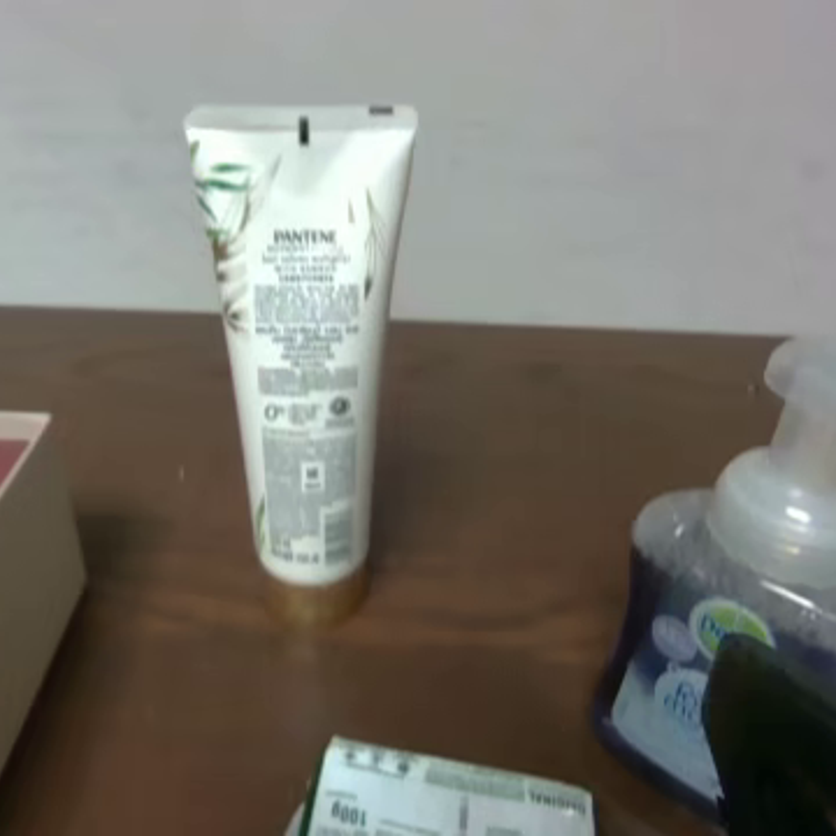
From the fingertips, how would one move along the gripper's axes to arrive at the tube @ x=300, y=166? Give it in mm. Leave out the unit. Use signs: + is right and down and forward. -11, -43, 184
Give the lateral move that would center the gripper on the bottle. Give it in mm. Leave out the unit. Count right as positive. 119
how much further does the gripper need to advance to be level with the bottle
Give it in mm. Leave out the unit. 103
